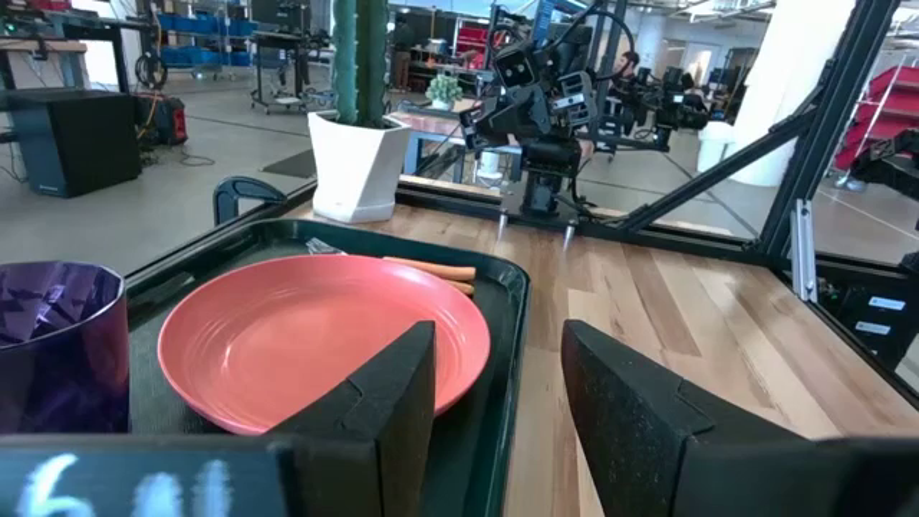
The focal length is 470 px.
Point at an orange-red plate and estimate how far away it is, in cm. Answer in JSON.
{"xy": [282, 325], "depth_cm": 41.4}
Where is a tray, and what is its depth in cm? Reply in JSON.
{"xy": [474, 430], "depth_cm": 33.5}
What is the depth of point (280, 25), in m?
4.588
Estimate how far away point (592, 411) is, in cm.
8.9
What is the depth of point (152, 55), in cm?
386.1
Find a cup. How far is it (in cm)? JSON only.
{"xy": [62, 296], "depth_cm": 25.5}
